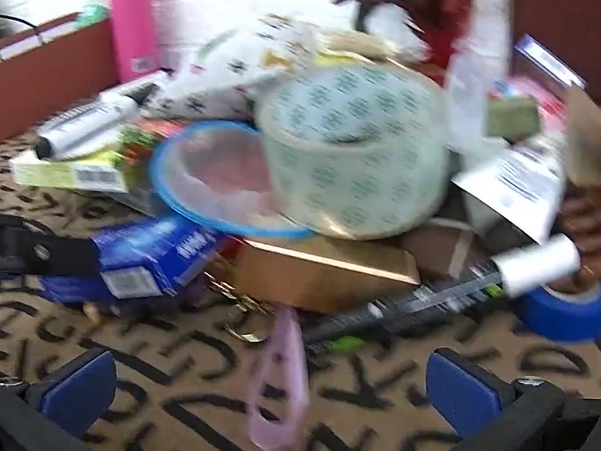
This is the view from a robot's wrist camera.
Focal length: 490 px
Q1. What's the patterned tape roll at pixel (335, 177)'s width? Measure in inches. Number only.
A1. 3.3

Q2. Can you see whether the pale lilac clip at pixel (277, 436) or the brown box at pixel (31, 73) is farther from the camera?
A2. brown box

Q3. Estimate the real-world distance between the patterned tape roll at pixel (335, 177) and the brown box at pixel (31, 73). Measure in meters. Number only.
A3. 0.558

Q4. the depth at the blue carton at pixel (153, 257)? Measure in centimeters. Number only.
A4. 21.0

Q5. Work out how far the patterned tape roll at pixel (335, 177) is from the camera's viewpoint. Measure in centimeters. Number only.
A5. 20.6

